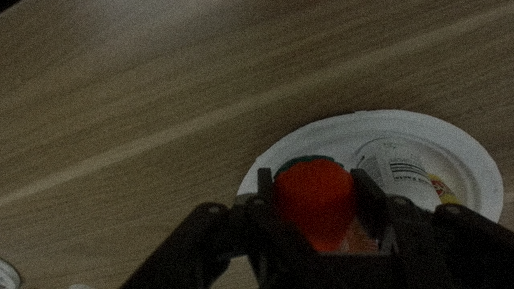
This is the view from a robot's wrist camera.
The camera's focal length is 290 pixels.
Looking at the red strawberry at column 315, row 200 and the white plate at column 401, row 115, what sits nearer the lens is the red strawberry.
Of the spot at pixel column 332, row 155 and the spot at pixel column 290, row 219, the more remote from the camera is the spot at pixel column 332, row 155.
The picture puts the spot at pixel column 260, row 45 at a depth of 20.0 cm.
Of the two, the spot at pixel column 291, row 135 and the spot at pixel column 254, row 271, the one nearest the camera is the spot at pixel column 254, row 271.
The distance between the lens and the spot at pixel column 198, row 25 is 19.5 cm.
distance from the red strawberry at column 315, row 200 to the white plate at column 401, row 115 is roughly 10.1 cm
